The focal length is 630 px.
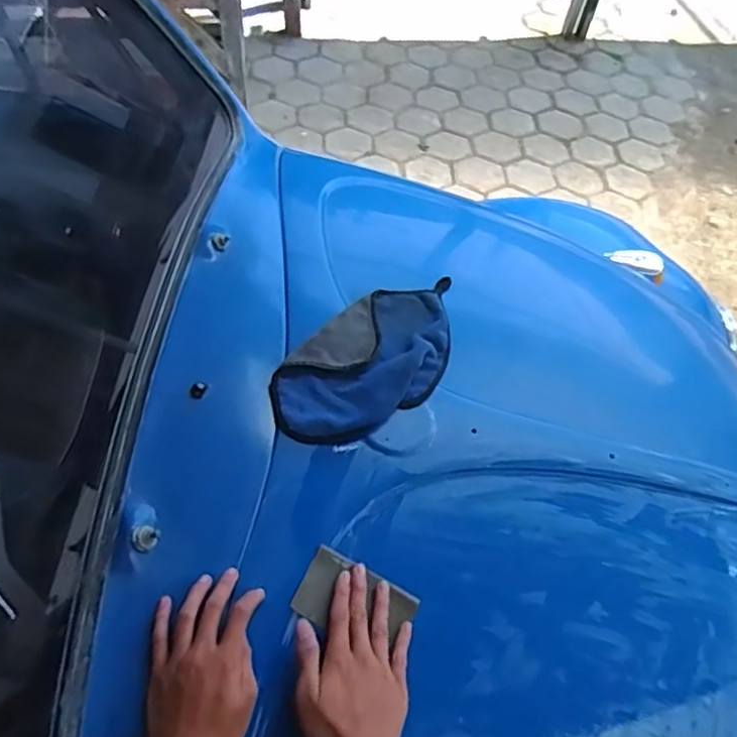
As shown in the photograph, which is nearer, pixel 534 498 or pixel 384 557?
pixel 384 557

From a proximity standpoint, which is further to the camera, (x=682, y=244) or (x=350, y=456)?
(x=682, y=244)

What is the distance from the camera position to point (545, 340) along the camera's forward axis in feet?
2.85

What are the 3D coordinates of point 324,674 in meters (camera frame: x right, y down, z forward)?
(-0.039, 0.270, 0.563)

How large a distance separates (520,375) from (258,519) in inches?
15.11

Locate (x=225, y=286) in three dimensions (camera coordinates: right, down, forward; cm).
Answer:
(-17.9, -10.3, 79.5)

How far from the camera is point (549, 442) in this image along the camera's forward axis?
2.544ft

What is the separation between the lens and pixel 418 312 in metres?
0.83

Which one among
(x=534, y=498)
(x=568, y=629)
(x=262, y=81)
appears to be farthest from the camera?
(x=262, y=81)

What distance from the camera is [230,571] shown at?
0.61m

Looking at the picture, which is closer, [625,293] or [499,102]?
[625,293]

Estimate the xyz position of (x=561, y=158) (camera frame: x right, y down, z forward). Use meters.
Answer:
(0.752, -0.819, 2.467)

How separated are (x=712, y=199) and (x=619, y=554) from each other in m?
2.20

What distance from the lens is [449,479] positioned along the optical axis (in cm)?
72.1

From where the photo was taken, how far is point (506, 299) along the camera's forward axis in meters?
0.92

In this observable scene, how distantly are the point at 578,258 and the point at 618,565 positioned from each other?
2.051ft

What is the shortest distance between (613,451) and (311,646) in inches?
17.53

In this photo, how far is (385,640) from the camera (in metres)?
0.61

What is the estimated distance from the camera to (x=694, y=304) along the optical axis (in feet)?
3.96

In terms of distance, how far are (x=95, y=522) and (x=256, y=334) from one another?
0.28 metres

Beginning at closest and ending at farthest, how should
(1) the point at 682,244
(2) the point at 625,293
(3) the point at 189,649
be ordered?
(3) the point at 189,649 → (2) the point at 625,293 → (1) the point at 682,244

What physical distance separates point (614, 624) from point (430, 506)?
0.23m

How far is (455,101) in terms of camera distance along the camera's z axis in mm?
2598
